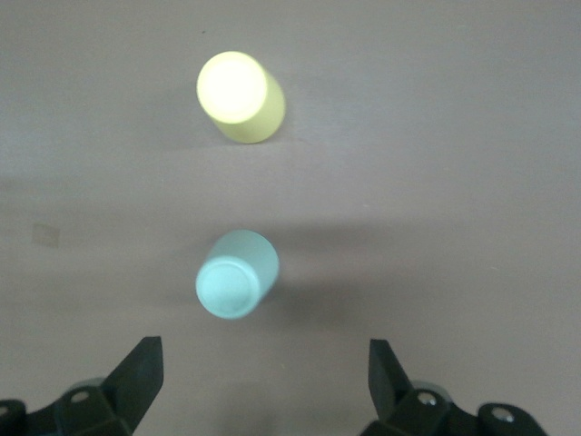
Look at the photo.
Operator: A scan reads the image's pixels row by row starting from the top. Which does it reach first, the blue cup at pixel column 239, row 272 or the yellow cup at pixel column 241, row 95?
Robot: the yellow cup
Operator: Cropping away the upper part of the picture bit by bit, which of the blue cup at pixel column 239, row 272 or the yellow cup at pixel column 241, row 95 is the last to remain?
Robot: the blue cup
